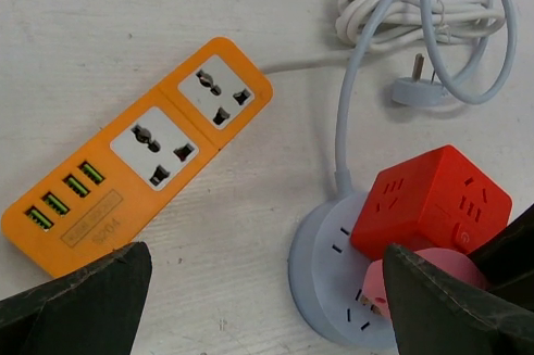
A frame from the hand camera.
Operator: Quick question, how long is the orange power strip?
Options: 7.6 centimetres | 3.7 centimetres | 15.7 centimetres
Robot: 15.7 centimetres
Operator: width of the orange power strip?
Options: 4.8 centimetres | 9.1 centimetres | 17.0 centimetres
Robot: 4.8 centimetres
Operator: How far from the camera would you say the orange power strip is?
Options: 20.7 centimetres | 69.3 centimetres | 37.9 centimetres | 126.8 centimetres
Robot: 20.7 centimetres
